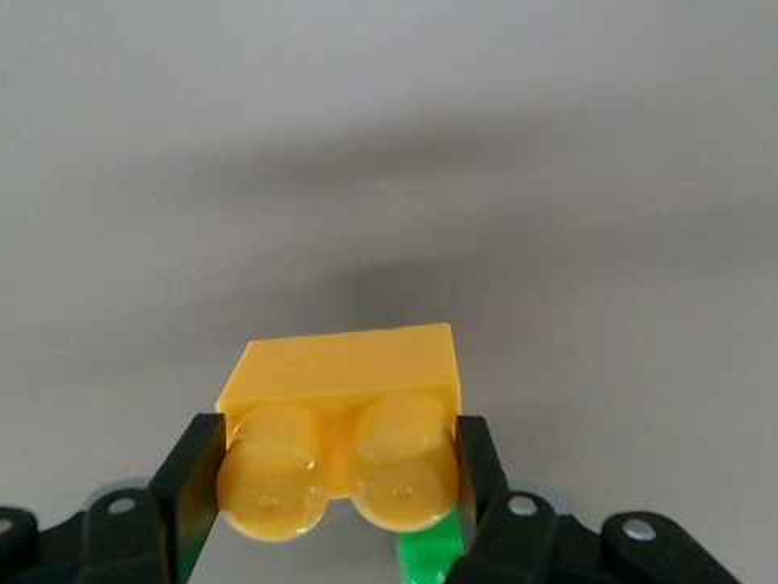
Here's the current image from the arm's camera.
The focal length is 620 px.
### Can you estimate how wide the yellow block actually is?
52 mm

